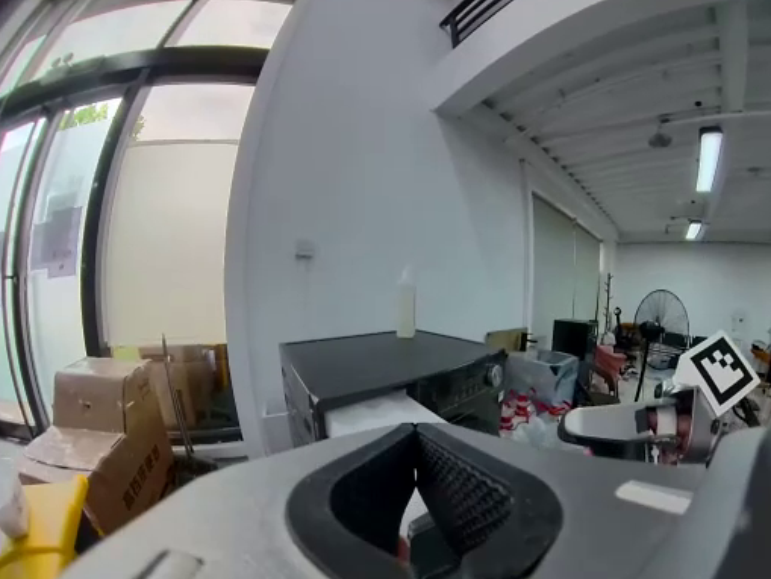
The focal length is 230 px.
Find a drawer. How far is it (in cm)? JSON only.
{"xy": [368, 417], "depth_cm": 37.1}
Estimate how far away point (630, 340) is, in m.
3.844
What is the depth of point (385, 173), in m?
1.205
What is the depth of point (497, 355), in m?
0.659
